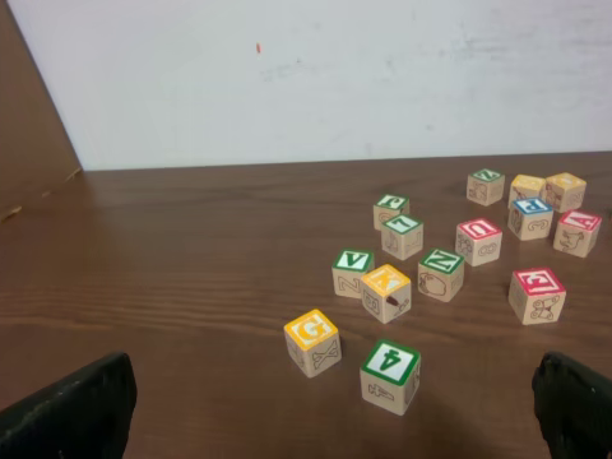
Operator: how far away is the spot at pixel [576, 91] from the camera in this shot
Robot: 51.1 centimeters
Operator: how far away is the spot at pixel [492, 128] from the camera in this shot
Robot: 55.6 centimeters
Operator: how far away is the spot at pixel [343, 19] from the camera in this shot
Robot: 52.6 centimeters
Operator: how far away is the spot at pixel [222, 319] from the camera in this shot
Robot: 36.3 centimeters
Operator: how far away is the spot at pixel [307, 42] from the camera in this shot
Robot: 54.8 centimeters
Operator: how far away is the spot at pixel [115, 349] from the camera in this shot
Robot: 35.0 centimeters
